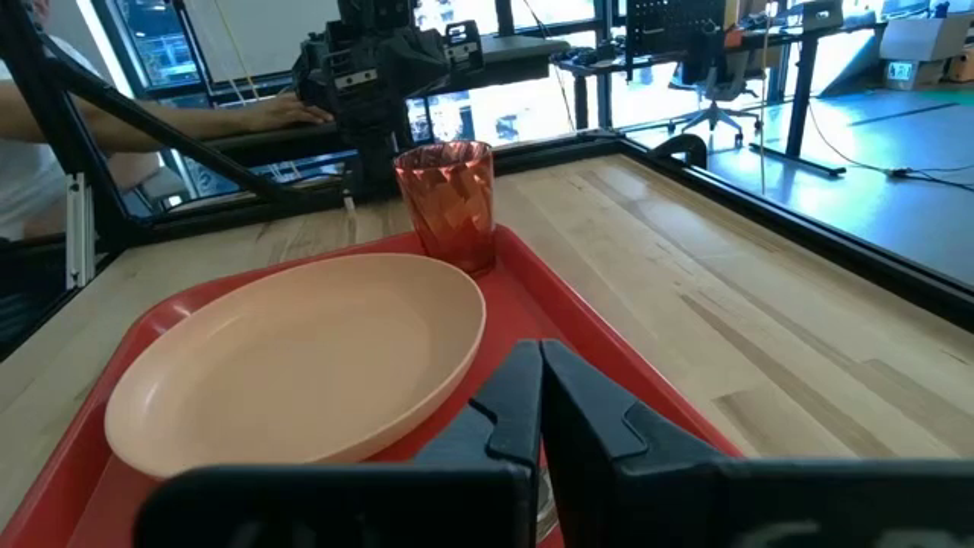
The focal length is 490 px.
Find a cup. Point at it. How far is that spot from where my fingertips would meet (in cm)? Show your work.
Where the fingertips would meet: pixel (541, 360), depth ≈ 10.9 cm
Cup: pixel (445, 172), depth ≈ 41.2 cm
Forward = object depth - fingertip depth = 41.2 - 10.9 = 30.3 cm
Right of the fingertips ≈ -5.1 cm
Down from the fingertips ≈ -10.5 cm
Straight-line distance = √(forward² + right² + down²) = √(30.3² + (-5.1)² + (-10.5)²) = 32.5 cm
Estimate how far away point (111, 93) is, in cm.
60.5
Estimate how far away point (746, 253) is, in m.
0.453
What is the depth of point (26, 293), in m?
0.569
